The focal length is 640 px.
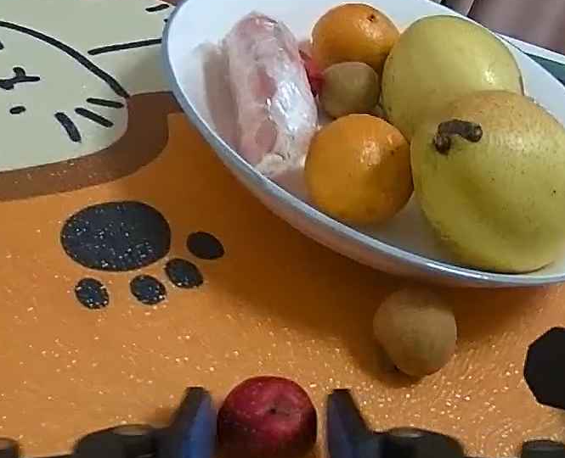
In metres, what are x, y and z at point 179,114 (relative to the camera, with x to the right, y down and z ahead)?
(-0.044, -0.050, 0.266)

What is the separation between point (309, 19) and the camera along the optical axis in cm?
30.8

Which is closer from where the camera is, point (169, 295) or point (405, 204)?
point (169, 295)

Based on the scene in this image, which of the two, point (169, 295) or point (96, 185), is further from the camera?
point (96, 185)

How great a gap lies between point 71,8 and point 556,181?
255 mm

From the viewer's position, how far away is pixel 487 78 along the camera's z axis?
0.781 feet

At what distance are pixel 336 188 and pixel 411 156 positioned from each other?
28 mm

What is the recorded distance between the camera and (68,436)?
15.7cm

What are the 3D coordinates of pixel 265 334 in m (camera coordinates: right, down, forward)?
(-0.005, 0.034, 0.199)

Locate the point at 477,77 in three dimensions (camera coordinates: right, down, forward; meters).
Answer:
(0.077, -0.061, 0.238)

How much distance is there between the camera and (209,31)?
0.258 metres

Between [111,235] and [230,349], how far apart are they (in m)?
0.058

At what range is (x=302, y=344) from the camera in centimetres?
20.0

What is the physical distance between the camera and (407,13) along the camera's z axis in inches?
12.89

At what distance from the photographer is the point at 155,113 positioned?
0.263m

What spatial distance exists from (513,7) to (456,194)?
1.661m

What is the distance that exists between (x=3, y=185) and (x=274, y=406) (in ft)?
0.424

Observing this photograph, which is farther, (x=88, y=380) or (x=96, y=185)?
(x=96, y=185)

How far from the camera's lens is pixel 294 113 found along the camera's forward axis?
214mm

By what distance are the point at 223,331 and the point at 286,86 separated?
0.086 meters

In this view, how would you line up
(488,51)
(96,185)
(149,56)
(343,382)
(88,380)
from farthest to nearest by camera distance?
(149,56)
(488,51)
(96,185)
(343,382)
(88,380)

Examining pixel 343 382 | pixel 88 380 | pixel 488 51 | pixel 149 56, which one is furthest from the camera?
pixel 149 56

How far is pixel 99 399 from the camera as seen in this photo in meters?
0.168
